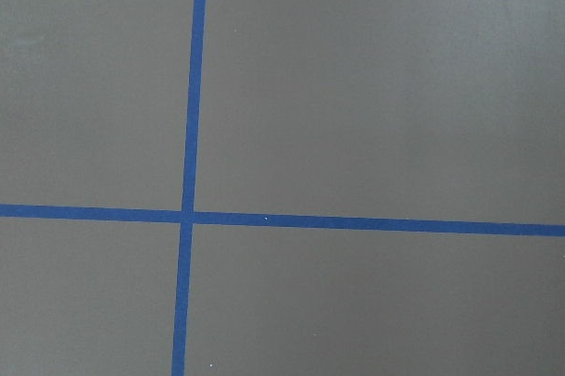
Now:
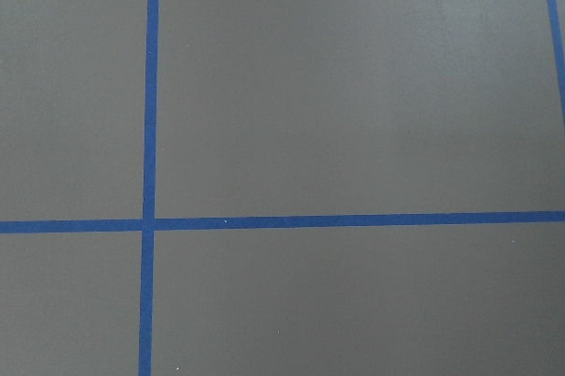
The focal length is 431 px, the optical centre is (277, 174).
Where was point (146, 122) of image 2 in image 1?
[189, 110]
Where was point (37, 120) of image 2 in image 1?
[77, 103]
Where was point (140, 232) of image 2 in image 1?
[178, 225]
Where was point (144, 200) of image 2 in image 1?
[184, 191]
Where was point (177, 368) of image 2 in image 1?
[210, 364]
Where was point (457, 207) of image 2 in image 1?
[508, 217]
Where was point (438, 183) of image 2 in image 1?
[490, 191]
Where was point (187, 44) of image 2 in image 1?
[234, 29]
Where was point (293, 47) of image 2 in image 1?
[345, 37]
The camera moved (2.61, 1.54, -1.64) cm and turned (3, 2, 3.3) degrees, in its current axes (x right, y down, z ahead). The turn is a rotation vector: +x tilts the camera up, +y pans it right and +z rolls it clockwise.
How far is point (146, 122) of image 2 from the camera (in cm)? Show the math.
Match in image 1: (189, 110)
Lens distortion: small
With the camera's turn undone = (189, 110) rotated by (-3, -2, -3.3) degrees = (171, 138)
Shift in x = 171 - 146 = 25 px
Pixels from centre = 171 - 277 = -106 px
Depth = (focal length × move right - pixels from centre × move ahead) / shift = (431 × 2.61 - (-106) × (-1.64)) / 25 = (1124.91 - 173.84) / 25 = 951.07 / 25 = 38.0 cm
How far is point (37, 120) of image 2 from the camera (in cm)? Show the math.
Match in image 1: (77, 103)
Lens distortion: small
With the camera's turn undone = (77, 103) rotated by (-3, -2, -3.3) degrees = (57, 137)
Shift in x = 57 - 37 = 20 px
Pixels from centre = 57 - 277 = -220 px
Depth = (focal length × move right - pixels from centre × move ahead) / shift = (431 × 2.61 - (-220) × (-1.64)) / 20 = (1124.91 - 360.8) / 20 = 764.11 / 20 = 38.2 cm
